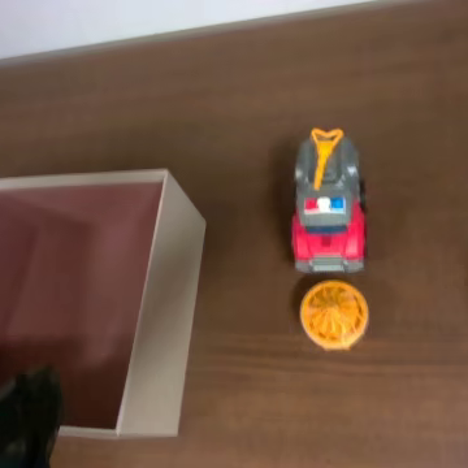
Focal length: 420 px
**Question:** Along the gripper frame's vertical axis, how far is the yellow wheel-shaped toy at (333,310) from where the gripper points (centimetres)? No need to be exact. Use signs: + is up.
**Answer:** -12

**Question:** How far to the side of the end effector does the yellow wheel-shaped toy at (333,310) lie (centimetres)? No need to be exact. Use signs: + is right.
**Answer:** 5

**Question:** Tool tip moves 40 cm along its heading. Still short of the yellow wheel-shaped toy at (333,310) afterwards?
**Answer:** Nope.

